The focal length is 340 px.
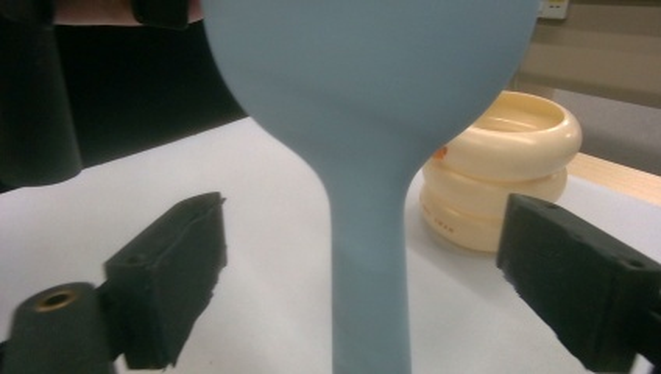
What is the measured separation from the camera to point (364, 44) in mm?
79

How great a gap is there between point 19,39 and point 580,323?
17.0 centimetres

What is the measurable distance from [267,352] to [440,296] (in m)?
0.12

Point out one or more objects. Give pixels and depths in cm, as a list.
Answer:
- ringed bowl [504, 165]: 21.7 cm

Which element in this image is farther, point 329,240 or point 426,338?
point 329,240

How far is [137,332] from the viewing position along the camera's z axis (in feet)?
0.21

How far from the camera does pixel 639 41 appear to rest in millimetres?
1165

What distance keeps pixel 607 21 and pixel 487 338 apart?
1.48m

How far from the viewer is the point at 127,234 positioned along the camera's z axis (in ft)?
1.03

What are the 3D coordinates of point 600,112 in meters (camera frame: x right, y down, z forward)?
(1.096, -0.299, 1.360)

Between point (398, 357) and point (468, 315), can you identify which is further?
point (468, 315)

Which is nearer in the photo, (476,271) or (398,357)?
(398,357)

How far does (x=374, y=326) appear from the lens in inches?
4.52

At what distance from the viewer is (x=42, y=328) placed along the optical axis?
0.170 feet

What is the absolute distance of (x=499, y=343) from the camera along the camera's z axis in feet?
0.67

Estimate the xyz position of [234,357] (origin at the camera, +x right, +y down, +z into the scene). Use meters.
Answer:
(-0.059, 0.106, 0.209)

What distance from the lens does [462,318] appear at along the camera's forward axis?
8.65 inches

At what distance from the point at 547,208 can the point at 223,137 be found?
0.45m
